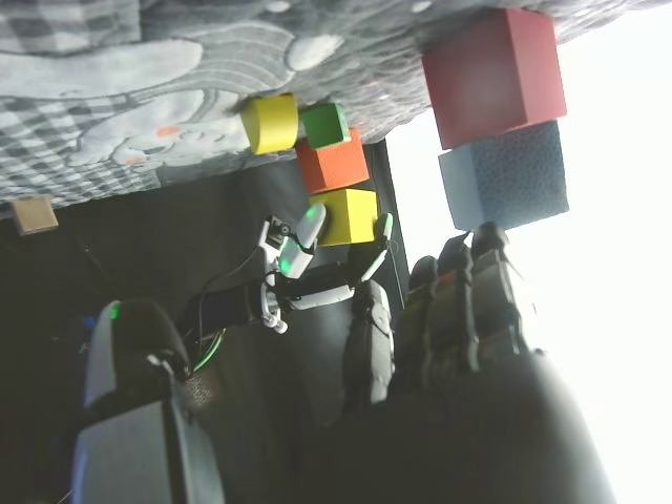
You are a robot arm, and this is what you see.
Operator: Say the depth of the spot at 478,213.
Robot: ~8.3 in
